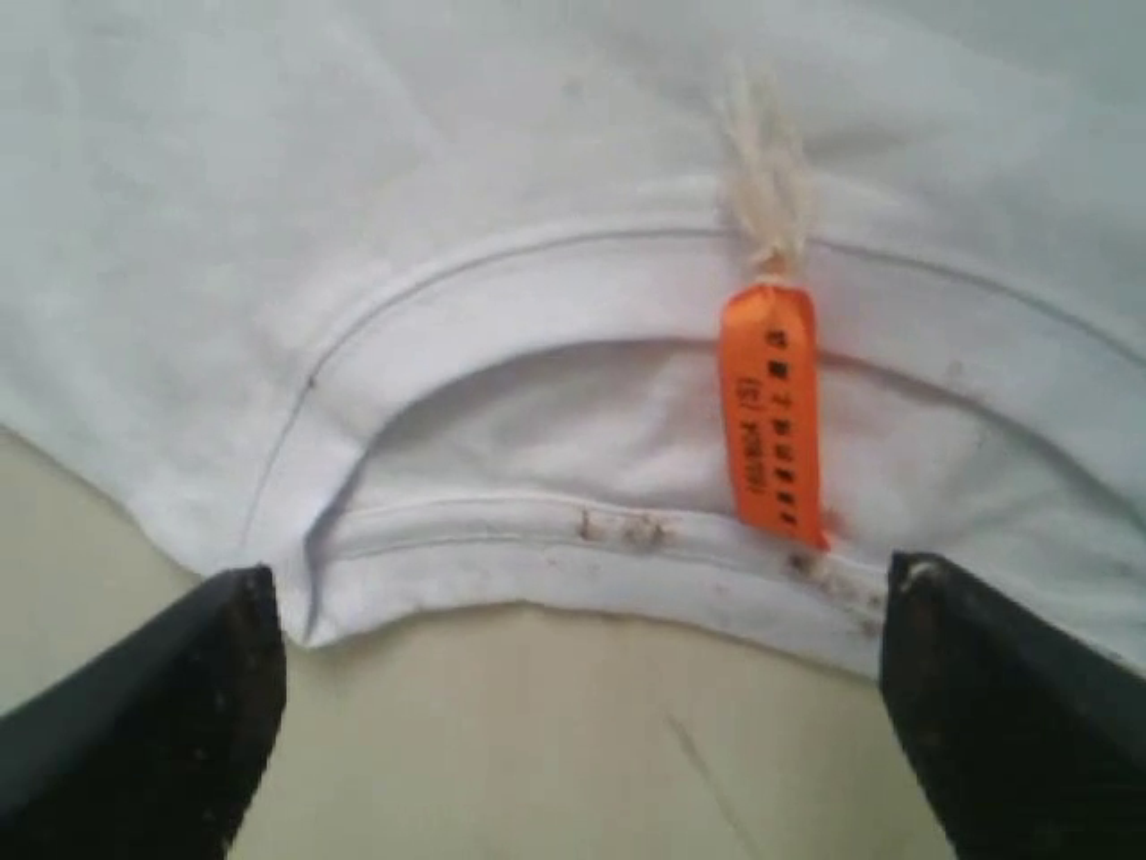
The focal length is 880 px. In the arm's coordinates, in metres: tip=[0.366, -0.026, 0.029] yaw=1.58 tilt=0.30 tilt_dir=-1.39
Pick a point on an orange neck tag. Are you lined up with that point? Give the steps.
Orange neck tag: at (774, 416)
Going straight down, the gripper lands at: (647, 478)
Gap right in the picture ~ 0.021 m
Gap up in the picture ~ 0.021 m
Picture right, in the arm's axes = (cos(yaw), sin(yaw)) = (cos(1.58), sin(1.58)) = (-0.009, 1.000)
Picture up, in the arm's axes = (-sin(yaw), cos(yaw)) = (-1.000, -0.009)
Move = gap right * picture right + gap up * picture up = 0.021 * (-0.009, 1.000) + 0.021 * (-1.000, -0.009) = (-0.021, 0.021) m
Goal = tip + move = (0.366, -0.026) + (-0.021, 0.021) = (0.345, -0.005) m
Length of the move = sqrt((-0.021)**2 + 0.021**2) = 0.030 m
Lined up (within 0.02 m)? 0.030 >= 0.02, so no
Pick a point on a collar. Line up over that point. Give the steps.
Collar: at (539, 536)
Going straight down, the gripper lands at: (647, 478)
Gap right in the picture ~ -0.020 m
Gap up in the picture ~ -0.017 m
Picture right, in the arm's axes = (cos(yaw), sin(yaw)) = (cos(1.58), sin(1.58)) = (-0.009, 1.000)
Picture up, in the arm's axes = (-sin(yaw), cos(yaw)) = (-1.000, -0.009)
Move = gap right * picture right + gap up * picture up = -0.020 * (-0.009, 1.000) + (-0.017) * (-1.000, -0.009) = (0.017, -0.020) m
Goal = tip + move = (0.366, -0.026) + (0.017, -0.020) = (0.383, -0.046) m
Length of the move = sqrt(0.017**2 + (-0.020)**2) = 0.026 m
Lined up already (within 0.02 m)? 0.026 >= 0.02, so no
